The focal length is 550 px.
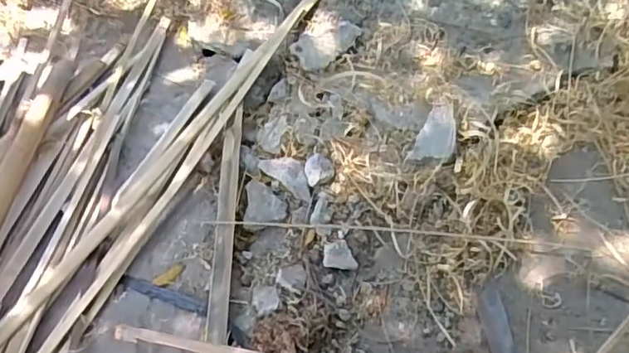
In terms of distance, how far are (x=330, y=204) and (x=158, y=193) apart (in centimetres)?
32.8

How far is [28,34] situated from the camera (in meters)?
1.441

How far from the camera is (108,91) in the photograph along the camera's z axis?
124.6 cm

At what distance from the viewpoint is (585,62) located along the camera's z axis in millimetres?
1116

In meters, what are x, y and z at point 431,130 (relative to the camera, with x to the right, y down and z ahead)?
(0.213, -0.084, 1.010)

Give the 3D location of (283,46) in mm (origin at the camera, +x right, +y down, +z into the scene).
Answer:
(-67, -279, 1192)

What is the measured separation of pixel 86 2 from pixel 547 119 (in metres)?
1.195

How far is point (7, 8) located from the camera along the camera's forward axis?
4.807 ft

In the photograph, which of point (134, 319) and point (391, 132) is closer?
point (134, 319)

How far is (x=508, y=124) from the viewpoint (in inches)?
41.93

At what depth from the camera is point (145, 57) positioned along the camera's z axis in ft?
4.263

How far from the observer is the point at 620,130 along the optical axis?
1.059 m

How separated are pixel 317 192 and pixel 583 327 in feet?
1.611

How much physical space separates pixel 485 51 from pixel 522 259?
44.1cm

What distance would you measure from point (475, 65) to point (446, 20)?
0.418 ft

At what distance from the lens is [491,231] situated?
0.970m

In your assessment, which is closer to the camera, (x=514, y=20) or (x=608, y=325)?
(x=608, y=325)

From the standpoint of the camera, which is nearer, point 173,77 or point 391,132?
point 391,132

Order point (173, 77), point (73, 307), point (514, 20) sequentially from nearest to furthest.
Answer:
point (73, 307), point (514, 20), point (173, 77)

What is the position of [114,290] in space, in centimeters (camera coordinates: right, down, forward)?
(-34.5, 19.7, 95.6)

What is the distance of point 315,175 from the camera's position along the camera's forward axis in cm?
102.1

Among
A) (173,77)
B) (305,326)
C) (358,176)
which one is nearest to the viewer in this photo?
(305,326)

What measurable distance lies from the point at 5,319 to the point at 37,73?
0.587m
